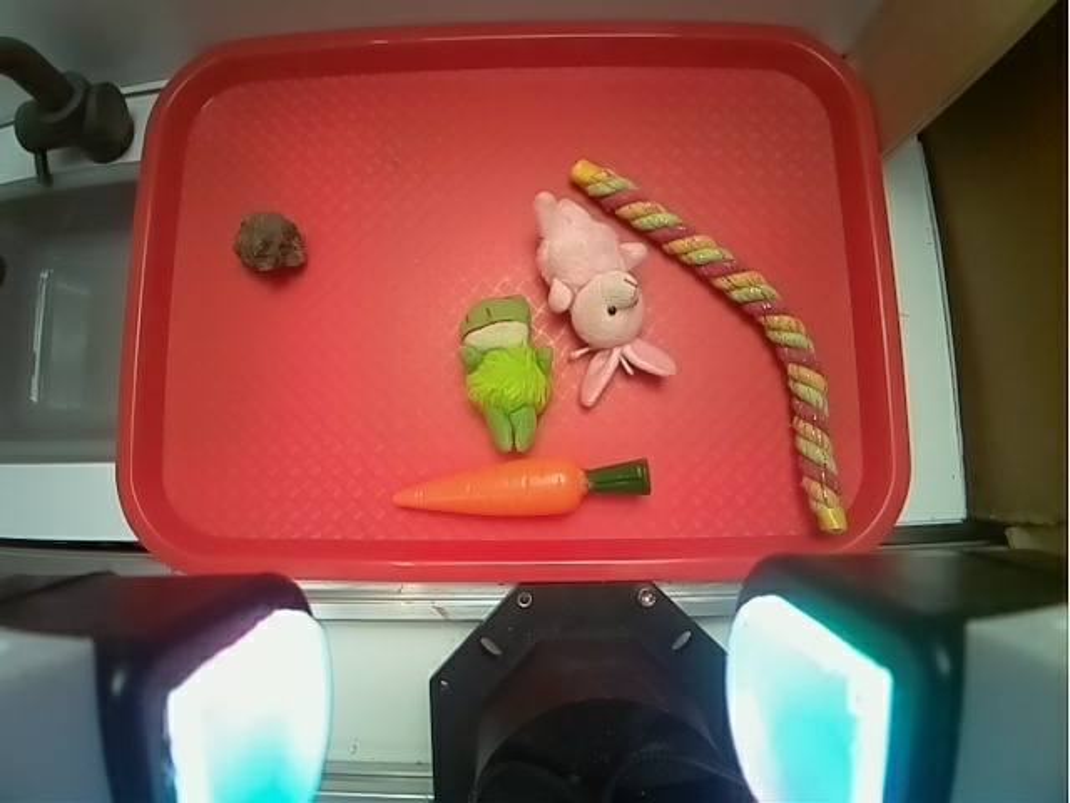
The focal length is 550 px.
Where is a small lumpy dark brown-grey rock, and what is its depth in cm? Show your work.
Pixel: (270, 240)
Opposite edges: (234, 245), (301, 238)
Span in pixels = √((301 − 234)² + (245 − 238)²) = 67 px
Real span ≈ 3.4 cm
Depth = focal length × real span / span in pixels = 550 × 3.4 / 67 = 27.9 cm
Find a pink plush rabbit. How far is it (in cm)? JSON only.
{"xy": [592, 291], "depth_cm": 27.0}
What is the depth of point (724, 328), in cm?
29.0
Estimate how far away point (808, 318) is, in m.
0.289
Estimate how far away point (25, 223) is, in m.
0.323
